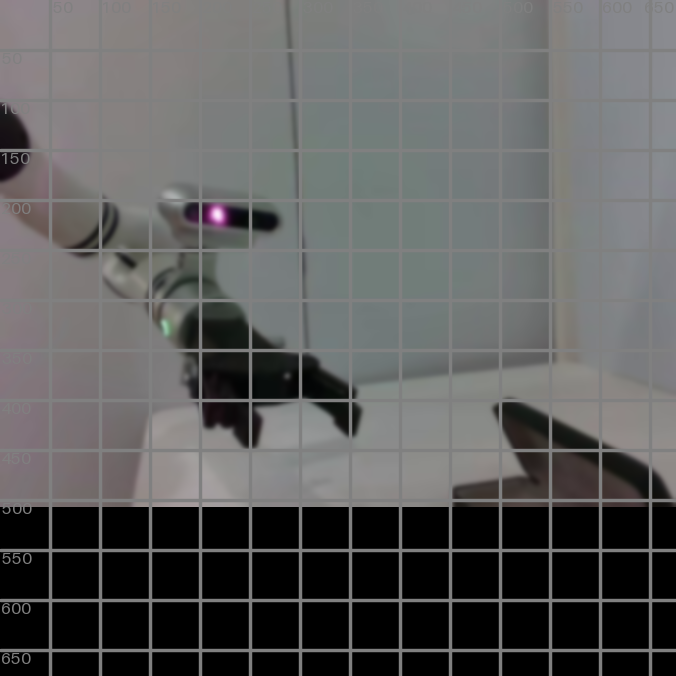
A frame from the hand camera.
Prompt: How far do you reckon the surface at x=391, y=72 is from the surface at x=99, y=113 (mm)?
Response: Close to 370 mm.

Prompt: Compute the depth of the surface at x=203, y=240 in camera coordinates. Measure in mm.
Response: 504 mm or so.

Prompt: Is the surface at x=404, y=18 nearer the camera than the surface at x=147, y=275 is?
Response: no

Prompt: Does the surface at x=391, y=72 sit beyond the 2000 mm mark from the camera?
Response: no

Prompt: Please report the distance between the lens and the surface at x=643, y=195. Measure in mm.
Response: That's 799 mm.

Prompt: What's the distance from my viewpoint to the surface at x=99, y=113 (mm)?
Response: About 748 mm.

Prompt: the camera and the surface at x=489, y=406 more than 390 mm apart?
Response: yes

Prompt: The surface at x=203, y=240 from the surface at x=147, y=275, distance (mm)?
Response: That's roughly 68 mm.

